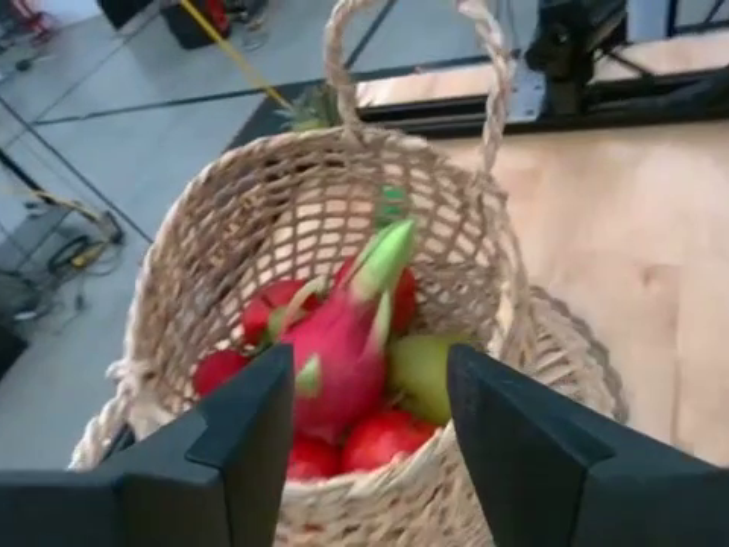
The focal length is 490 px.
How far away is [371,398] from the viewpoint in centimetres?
35.0

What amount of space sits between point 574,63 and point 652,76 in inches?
4.09

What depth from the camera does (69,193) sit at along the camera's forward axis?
308.6 centimetres

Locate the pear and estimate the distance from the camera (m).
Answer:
(429, 373), 0.376 m

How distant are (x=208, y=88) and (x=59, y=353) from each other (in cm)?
215.5

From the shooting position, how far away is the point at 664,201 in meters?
0.50

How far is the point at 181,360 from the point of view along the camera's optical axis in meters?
0.44

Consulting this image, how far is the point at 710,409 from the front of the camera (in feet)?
1.22

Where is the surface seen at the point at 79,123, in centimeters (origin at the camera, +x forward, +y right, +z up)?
(394.7, -237.7, 124.9)

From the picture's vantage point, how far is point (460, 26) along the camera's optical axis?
2753mm

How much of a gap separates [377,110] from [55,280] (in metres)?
2.38

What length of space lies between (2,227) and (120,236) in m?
0.94

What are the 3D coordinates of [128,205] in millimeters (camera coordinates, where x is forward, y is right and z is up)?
(2725, -1350, 386)

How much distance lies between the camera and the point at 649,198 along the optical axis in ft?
1.68

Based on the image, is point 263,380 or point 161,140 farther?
point 161,140

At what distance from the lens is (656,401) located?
387 mm

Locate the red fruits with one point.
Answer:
(385,438)

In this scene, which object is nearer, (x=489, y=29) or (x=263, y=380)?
(x=263, y=380)

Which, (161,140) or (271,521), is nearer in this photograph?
(271,521)

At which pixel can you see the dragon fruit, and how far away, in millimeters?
[337, 342], 338 millimeters
